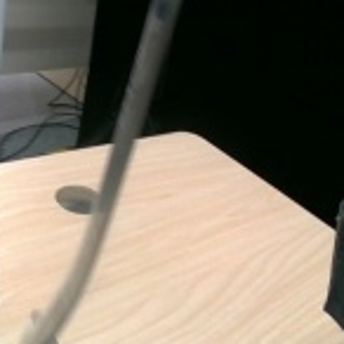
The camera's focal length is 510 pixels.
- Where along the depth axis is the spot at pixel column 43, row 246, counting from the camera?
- Estimated at 43 centimetres.
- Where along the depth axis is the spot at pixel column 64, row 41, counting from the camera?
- Estimated at 179 centimetres.
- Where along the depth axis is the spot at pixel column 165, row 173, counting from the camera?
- Estimated at 60 centimetres.
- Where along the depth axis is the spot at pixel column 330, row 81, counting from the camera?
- Estimated at 124 centimetres.
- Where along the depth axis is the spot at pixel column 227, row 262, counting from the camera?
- Estimated at 49 centimetres.
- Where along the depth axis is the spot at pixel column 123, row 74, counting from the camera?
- Estimated at 148 centimetres.
